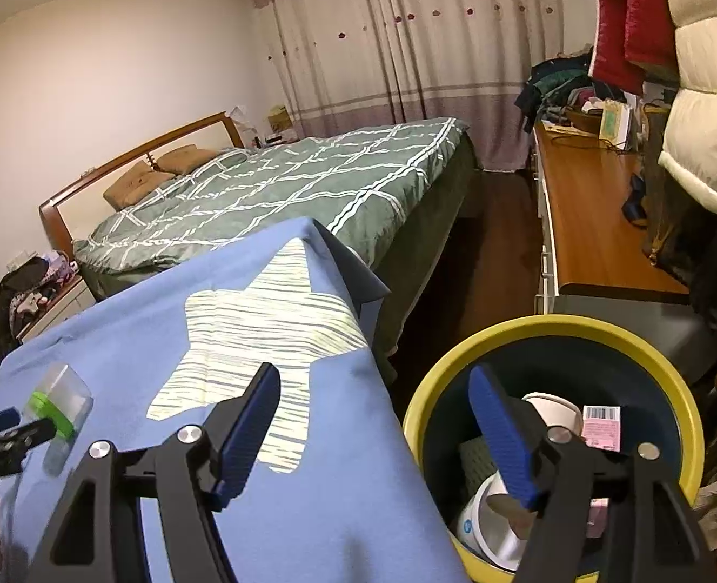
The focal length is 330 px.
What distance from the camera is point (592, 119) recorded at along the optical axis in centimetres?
112.5

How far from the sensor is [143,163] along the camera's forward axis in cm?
197.4

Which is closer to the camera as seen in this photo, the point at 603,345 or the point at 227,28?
the point at 603,345

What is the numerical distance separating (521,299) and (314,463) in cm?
139.1

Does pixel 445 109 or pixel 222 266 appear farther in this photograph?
pixel 445 109

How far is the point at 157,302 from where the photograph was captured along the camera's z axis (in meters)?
0.332

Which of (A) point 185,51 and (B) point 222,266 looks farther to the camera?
(A) point 185,51

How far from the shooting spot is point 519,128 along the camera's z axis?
7.257 feet

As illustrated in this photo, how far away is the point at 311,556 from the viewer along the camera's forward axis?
11.5cm

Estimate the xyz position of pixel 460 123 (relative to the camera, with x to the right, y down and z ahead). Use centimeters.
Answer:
(61.5, -102.9, 178.4)

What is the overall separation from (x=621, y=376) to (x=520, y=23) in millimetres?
2804

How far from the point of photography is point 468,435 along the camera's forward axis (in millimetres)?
284

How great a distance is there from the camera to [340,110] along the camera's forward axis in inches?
110.43

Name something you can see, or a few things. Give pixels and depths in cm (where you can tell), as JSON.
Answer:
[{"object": "wooden desk", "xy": [600, 233], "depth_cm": 54.0}, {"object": "yellow-rimmed bin", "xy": [675, 385]}, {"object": "pink carton", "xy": [602, 420], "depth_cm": 21.4}]

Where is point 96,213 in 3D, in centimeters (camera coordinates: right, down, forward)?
(-182.6, -52.2, 173.0)

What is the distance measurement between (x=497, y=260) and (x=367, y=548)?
167.1 centimetres

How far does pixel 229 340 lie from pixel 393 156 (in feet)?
3.934

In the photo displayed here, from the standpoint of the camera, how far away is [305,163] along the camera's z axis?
5.164 ft
